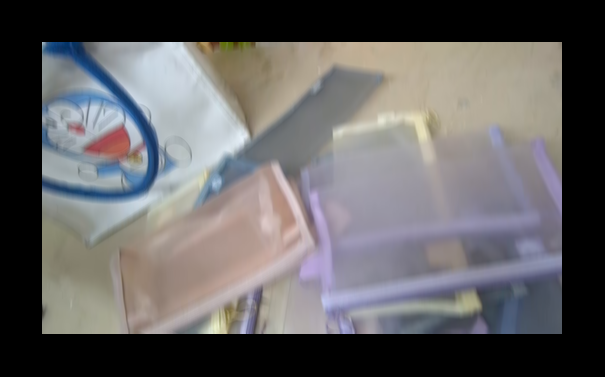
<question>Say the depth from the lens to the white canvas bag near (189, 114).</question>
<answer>Estimated at 39.9 cm.</answer>
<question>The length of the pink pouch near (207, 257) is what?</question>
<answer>Approximately 22.0 cm.</answer>
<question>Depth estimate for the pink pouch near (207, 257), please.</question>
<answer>Its depth is about 32.7 cm.</answer>
